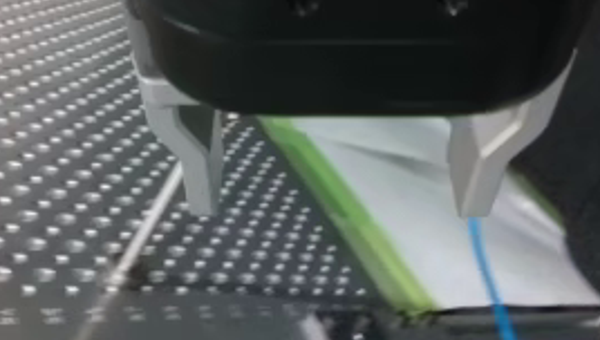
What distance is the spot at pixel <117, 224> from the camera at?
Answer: ~14.6 inches
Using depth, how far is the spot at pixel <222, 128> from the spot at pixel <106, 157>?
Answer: ~5.2 inches
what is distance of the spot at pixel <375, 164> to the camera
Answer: ~25.8 inches
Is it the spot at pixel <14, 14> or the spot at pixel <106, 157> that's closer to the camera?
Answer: The spot at pixel <106, 157>
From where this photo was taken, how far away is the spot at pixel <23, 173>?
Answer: ~14.3 inches
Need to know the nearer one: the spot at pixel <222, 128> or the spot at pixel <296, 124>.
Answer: The spot at pixel <222, 128>
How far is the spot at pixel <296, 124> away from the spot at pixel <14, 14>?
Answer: ~9.9 inches
